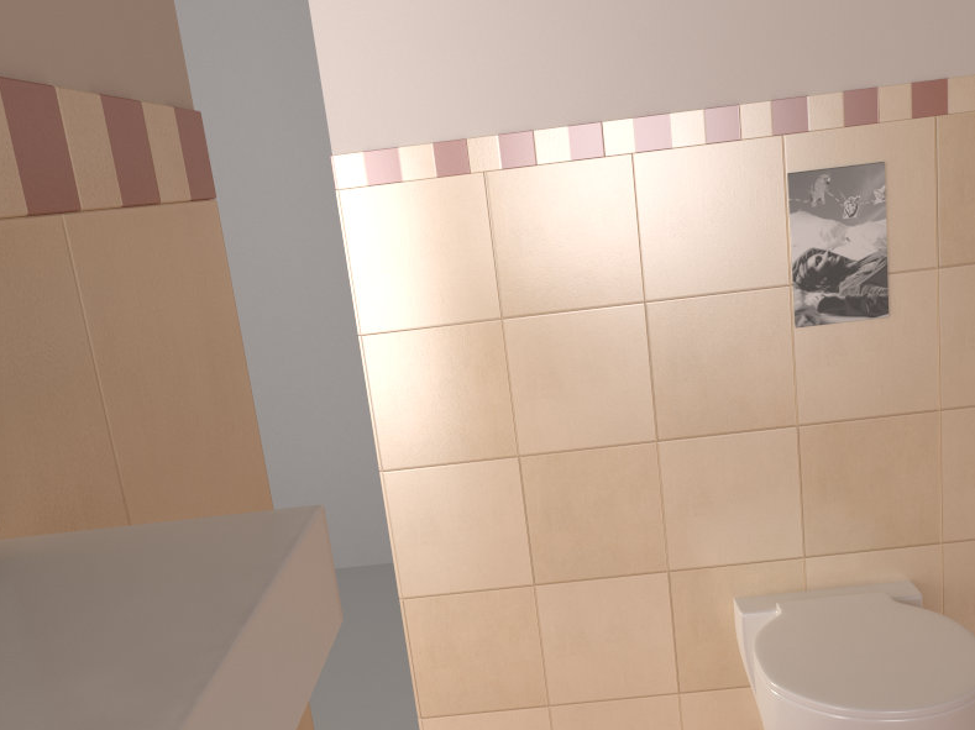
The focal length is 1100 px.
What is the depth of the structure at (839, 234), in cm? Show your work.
Edge pixels: (836, 167), (841, 321)
True size ≈ 28.0 cm
Size in the image = √((841 − 836)² + (321 − 167)²) = 154 px
Depth = focal length × true size / size in the image = 1100 × 28.0 / 154 = 200.0 cm
